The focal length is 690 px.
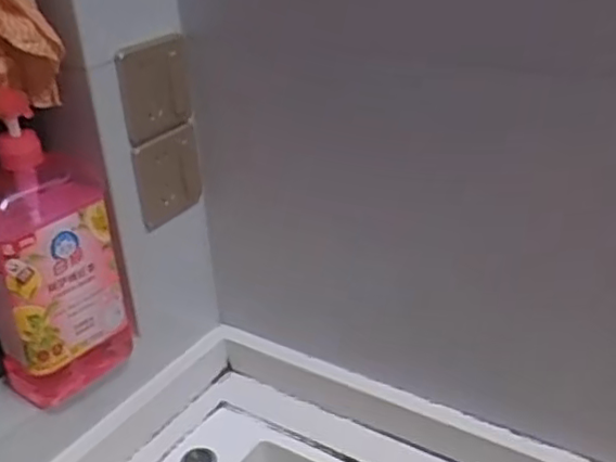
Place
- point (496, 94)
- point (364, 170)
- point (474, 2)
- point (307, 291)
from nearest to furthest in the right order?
point (474, 2), point (496, 94), point (364, 170), point (307, 291)

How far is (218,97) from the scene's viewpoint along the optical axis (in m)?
0.738

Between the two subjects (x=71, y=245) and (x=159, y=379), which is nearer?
(x=71, y=245)

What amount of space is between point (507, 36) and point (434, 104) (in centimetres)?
10.0

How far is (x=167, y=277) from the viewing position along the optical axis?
0.759 meters

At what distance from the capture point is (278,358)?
795mm

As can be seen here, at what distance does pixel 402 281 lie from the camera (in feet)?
2.829

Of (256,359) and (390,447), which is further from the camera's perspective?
(256,359)

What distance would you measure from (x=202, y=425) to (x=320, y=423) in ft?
0.436

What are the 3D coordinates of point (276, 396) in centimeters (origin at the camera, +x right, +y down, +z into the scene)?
(-3.7, 19.4, 80.3)

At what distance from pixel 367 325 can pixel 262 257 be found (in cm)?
17.1

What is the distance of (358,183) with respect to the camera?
2.524 feet

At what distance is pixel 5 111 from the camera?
0.569 metres

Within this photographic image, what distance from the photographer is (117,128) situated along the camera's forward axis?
641 mm

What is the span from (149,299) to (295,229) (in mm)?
212

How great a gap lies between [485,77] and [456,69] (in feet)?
0.114

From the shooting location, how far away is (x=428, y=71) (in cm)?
51.2

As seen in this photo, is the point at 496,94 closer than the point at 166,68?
Yes

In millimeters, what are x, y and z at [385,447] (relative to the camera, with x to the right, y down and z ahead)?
(83, 231, 735)

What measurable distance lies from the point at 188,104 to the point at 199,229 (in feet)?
0.440

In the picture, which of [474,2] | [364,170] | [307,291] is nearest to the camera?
[474,2]

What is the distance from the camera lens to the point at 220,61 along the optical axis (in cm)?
70.4

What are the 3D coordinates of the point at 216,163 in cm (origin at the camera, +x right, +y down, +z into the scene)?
(-10.7, -7.9, 80.1)
